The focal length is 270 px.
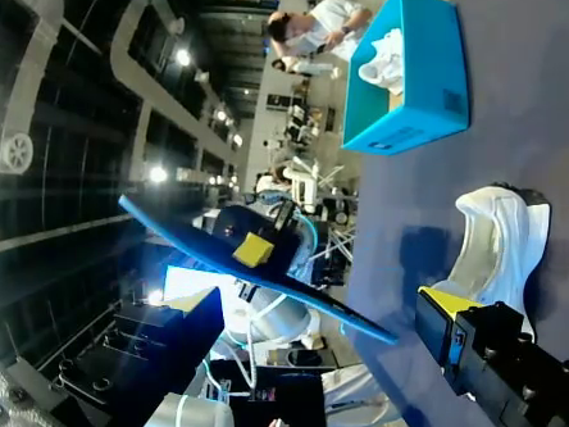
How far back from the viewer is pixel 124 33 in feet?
12.877

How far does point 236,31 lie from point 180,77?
6.660 feet

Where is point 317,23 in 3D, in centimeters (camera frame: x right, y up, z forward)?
(17.6, 123.4, 143.9)

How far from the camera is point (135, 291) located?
20.045 ft

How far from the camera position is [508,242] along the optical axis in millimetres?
213

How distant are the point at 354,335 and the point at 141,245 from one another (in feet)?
22.182

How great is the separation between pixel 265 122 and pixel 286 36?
5.745m

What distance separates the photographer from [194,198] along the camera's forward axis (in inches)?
292.15

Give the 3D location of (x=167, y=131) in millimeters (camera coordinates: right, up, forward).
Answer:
(-3194, 2105, 6514)

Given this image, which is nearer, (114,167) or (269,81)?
(114,167)

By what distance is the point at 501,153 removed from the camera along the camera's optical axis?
0.975 feet

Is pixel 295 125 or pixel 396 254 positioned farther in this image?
pixel 295 125

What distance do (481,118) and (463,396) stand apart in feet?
1.561

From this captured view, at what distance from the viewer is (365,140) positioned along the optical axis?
0.595 meters

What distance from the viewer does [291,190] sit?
143.81 inches

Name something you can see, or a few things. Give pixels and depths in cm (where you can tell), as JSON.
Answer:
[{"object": "shoe", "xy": [501, 236], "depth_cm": 21.6}, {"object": "insole", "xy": [258, 273]}]

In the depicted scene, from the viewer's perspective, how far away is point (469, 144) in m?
0.376

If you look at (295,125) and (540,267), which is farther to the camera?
(295,125)
